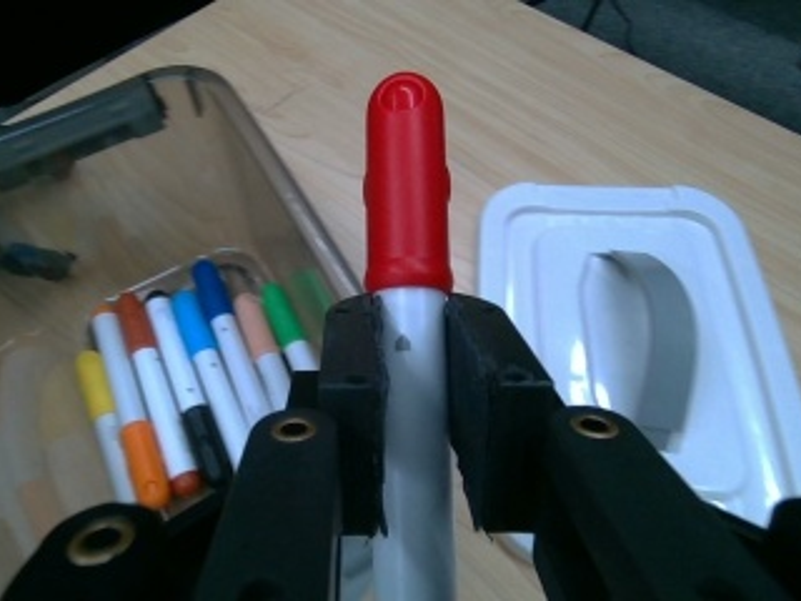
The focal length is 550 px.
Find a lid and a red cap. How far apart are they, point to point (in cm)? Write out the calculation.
Lid: at (647, 364), depth ≈ 27.3 cm
Red cap: at (409, 181), depth ≈ 11.2 cm
Offset across the image ≈ 14.5 cm
Depth offset = 27.3 − 11.2 = 16.1 cm
Total distance = √(offset across the image² + depth offset²) = √(14.5² + 16.1²) = 21.7 cm
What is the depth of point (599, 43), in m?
0.46
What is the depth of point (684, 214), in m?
0.35
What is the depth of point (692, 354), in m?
0.27
